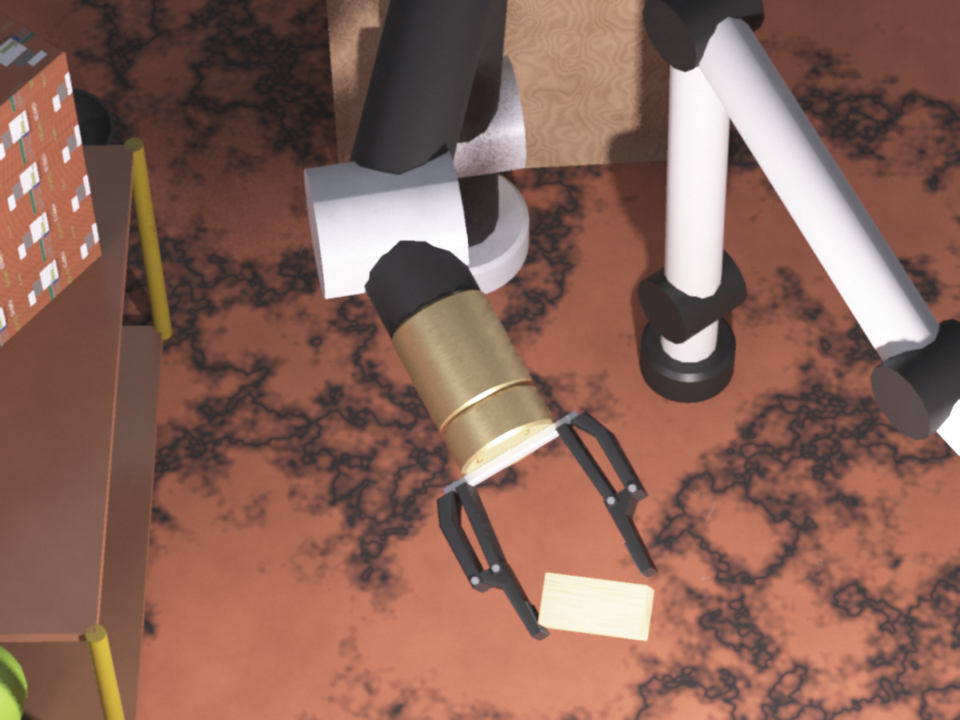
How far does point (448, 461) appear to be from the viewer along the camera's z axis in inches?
88.03

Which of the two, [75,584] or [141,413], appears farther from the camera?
[141,413]

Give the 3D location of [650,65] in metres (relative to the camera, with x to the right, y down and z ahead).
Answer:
(0.128, -0.221, 2.308)

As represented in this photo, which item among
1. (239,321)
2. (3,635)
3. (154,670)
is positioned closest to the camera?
(3,635)

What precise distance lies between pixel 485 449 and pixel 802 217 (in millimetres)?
253

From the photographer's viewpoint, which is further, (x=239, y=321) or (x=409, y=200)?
(x=239, y=321)

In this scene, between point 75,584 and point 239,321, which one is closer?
point 75,584

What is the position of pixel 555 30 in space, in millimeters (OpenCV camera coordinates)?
(56, -243, 2270)

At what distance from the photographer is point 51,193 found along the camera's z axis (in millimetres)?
1980

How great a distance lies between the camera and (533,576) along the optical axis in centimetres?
217.8

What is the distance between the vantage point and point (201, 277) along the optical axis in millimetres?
2337

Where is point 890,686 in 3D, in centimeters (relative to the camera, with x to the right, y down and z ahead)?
(28.4, 22.6, 212.2)

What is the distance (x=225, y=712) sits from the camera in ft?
6.941

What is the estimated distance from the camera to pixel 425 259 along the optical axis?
74.90 inches

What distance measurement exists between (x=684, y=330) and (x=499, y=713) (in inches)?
11.94

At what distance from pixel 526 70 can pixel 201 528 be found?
42.4 centimetres

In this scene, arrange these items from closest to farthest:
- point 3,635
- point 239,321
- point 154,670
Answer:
1. point 3,635
2. point 154,670
3. point 239,321

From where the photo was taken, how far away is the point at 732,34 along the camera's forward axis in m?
1.954

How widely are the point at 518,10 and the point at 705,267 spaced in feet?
0.820

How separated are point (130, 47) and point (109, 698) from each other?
2.307ft

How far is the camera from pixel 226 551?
2.192 meters

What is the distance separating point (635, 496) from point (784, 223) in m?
0.548

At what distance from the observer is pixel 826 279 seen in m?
2.330
